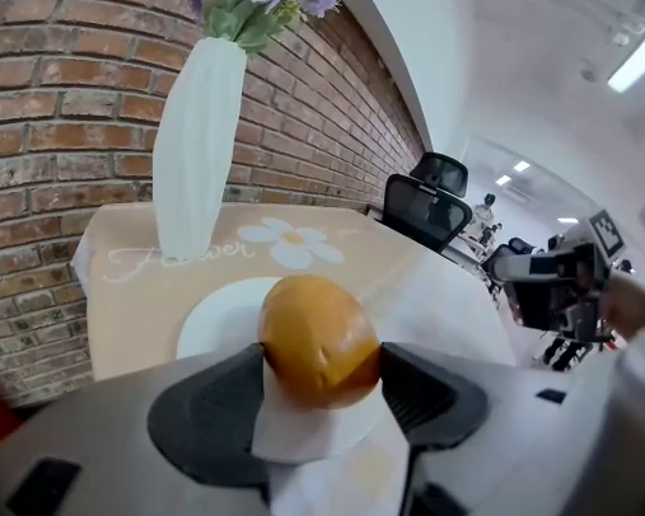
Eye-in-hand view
[request] Pixel (x=258, y=375) is how far from the camera?
[reply] 8.1 centimetres
[request] Does pixel (x=166, y=249) fall at a range of less than 30 centimetres from the camera?
[reply] yep
[request] What depth would a depth sensor at the camera report for pixel (x=405, y=158)?
[reply] 144.4 centimetres
[request] Pixel (x=447, y=191) or pixel (x=297, y=256), farther from camera?
[reply] pixel (x=447, y=191)
